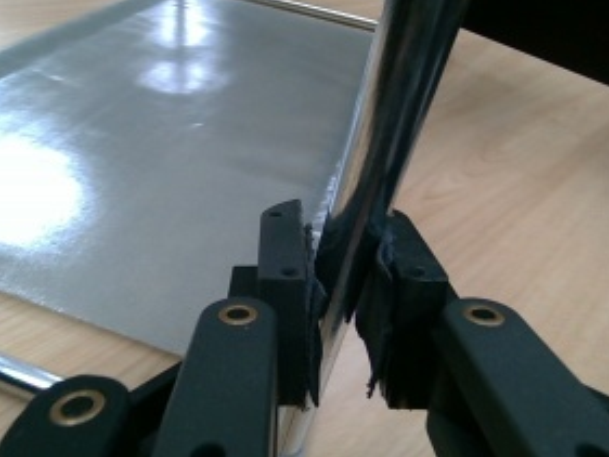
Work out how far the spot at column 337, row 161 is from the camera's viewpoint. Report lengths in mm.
The distance between the lens and the spot at column 337, row 161 is 291mm.

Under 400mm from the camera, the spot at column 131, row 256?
Yes.

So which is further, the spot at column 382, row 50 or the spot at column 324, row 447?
Comparing the spot at column 324, row 447 and the spot at column 382, row 50, the more distant object is the spot at column 324, row 447.

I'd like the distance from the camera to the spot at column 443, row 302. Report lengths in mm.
Along the camera's viewing axis, the spot at column 443, row 302 is 80mm out.

